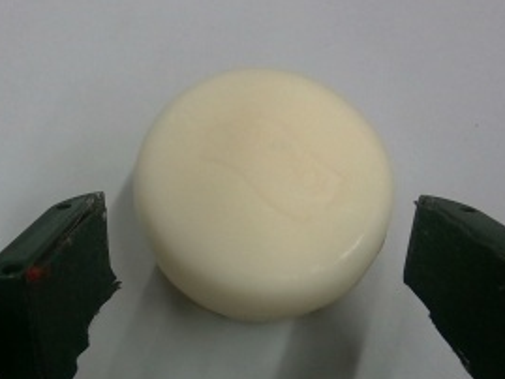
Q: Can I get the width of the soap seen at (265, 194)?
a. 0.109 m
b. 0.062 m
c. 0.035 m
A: b.
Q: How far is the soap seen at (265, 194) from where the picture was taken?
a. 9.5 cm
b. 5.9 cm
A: a.
